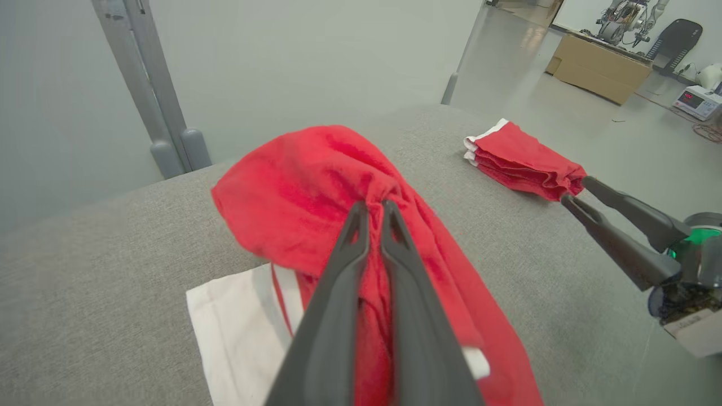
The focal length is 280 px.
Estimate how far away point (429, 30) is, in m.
0.863
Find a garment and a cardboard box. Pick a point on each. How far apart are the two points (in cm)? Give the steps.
Garment: at (507, 154), depth ≈ 39.7 cm
Cardboard box: at (590, 64), depth ≈ 197.2 cm
Gap across the image ≈ 173.8 cm
Depth gap = 197.2 - 39.7 = 157.5 cm
Straight-line distance = sqrt(gap across the image^2 + depth gap^2) = sqrt(173.8^2 + 157.5^2) = 234.5 cm
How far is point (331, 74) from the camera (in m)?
0.740
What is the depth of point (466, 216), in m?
0.347
